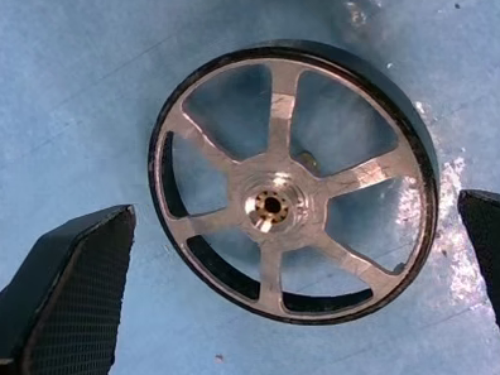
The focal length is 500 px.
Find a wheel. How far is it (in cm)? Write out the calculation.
Position in the image: (279, 197)
Edges: (150, 182), (437, 182)
Size in pixels = 437 - 150 = 287 px
True size ≈ 8.1 cm
Depth = focal length × true size / size in pixels = 500 × 8.1 / 287 = 14.1 cm
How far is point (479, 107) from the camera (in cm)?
14.8
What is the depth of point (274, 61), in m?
0.123
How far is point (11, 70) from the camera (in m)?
0.157
